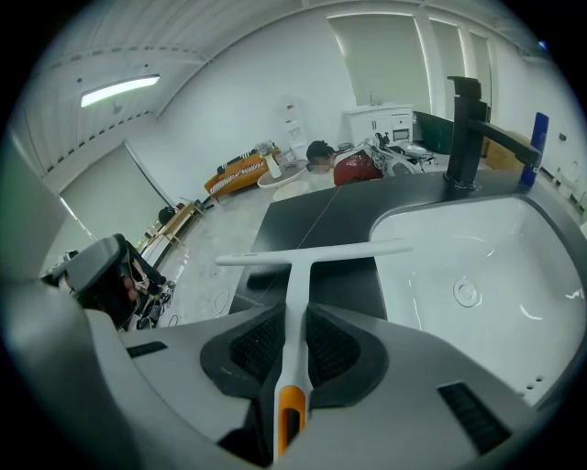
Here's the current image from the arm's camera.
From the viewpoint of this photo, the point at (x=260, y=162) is 8.4 feet away.
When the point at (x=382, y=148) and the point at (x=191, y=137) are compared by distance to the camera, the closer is the point at (x=382, y=148).
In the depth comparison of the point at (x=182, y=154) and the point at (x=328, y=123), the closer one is the point at (x=328, y=123).
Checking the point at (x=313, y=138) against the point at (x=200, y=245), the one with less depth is the point at (x=200, y=245).
